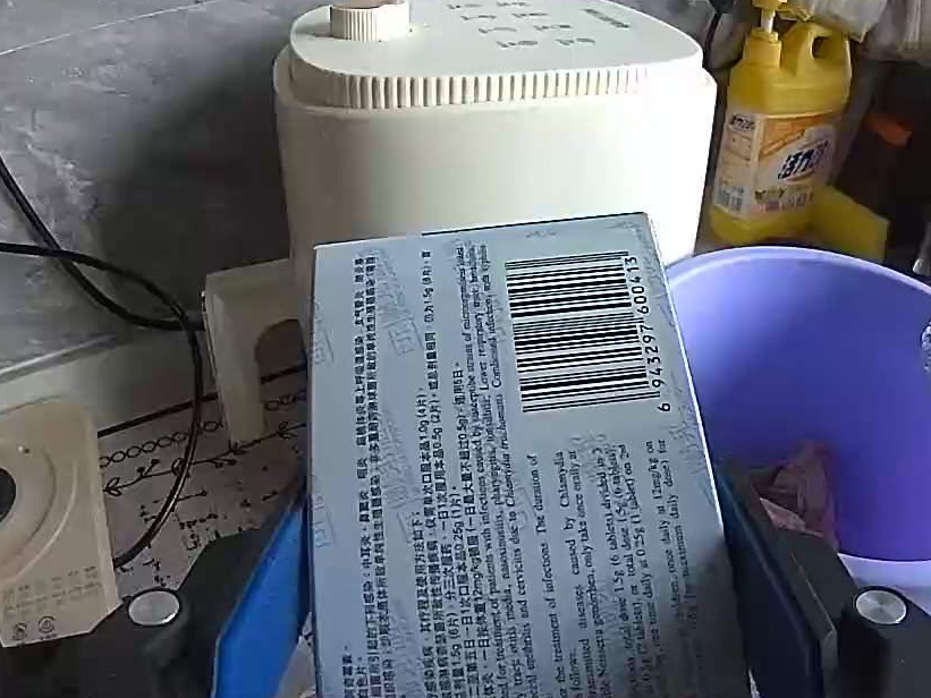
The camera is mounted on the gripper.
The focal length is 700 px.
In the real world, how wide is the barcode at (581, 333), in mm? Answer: 22 millimetres
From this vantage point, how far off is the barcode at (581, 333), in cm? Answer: 11.3 centimetres
